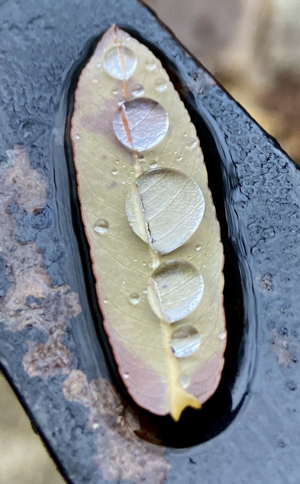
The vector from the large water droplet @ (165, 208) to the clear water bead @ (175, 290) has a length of 0.3 inches.
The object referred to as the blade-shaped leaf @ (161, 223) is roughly 1.4 inches long.
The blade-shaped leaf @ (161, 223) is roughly 0.5 inches across.
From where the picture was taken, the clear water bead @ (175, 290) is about 1.8 inches away.
